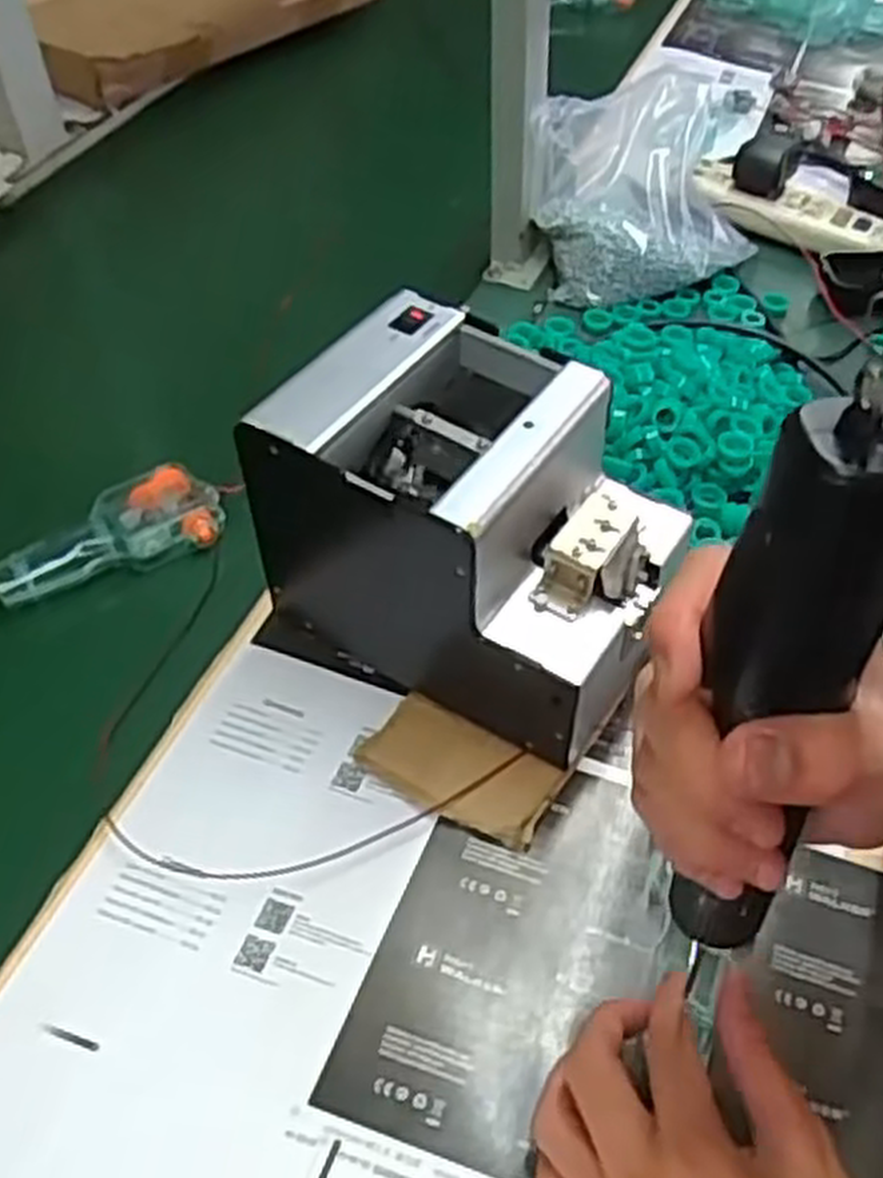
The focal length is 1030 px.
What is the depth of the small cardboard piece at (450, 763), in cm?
51.5
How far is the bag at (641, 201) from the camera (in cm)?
80.7
